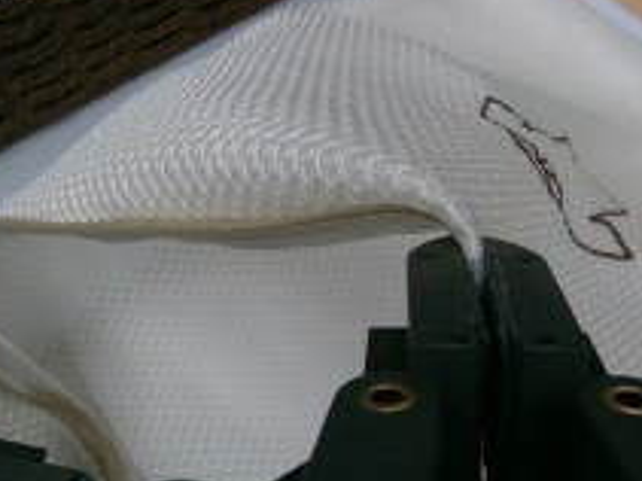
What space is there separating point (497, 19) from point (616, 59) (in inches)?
2.44

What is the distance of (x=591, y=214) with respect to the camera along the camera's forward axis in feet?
0.876

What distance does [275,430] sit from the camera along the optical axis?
8.93 inches

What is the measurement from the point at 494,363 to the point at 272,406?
0.156 metres

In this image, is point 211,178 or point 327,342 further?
point 327,342

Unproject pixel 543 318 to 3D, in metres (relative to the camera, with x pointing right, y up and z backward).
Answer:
(0.029, -0.010, -0.082)

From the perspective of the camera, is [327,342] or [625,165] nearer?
[327,342]

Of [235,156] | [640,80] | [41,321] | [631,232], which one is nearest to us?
[235,156]

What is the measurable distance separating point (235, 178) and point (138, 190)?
3.0cm

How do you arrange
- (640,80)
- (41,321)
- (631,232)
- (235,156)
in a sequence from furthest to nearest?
(640,80) > (631,232) > (41,321) > (235,156)

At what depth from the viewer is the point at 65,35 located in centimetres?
26.9

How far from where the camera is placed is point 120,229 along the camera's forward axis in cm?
17.5

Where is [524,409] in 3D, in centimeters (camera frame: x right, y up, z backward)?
(2.4, -2.0, -7.6)

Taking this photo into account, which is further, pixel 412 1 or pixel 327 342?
pixel 412 1

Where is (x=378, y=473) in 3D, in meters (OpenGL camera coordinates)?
(0.006, -0.022, -0.061)

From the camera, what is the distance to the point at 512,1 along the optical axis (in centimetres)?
33.3

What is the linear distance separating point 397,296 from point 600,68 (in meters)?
0.163

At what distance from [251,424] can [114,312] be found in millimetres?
63

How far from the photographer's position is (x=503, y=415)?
0.079m

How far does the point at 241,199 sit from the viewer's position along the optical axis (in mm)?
156

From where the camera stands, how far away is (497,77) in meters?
0.311

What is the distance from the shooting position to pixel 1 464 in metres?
0.195
